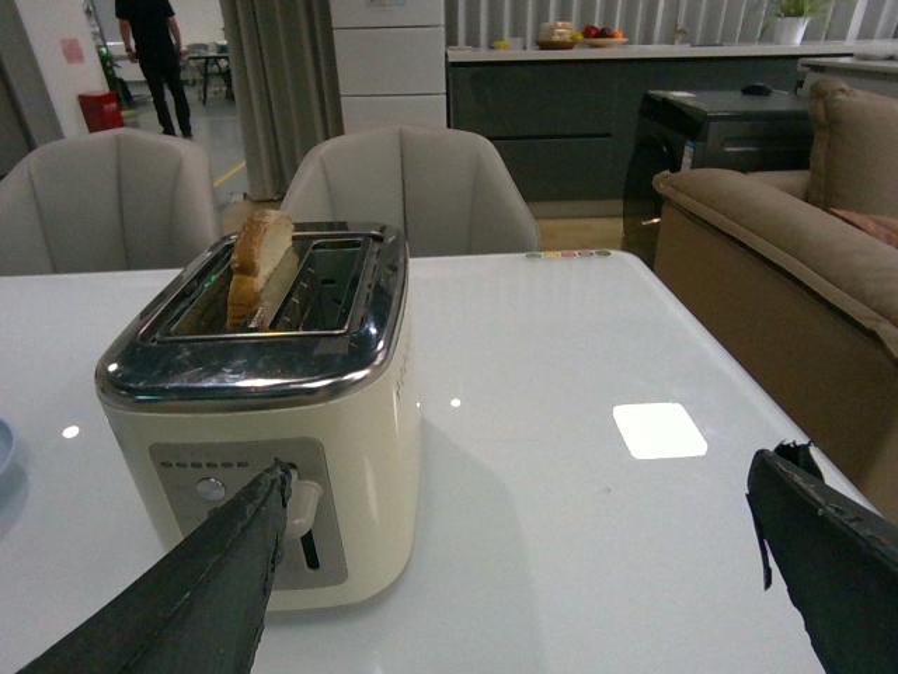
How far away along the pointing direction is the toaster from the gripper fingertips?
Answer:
130 mm in the pointing direction.
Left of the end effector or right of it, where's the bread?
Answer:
Pretty sure it's left.
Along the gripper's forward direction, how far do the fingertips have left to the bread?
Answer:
245 mm or so.
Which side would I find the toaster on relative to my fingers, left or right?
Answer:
Left, no doubt.
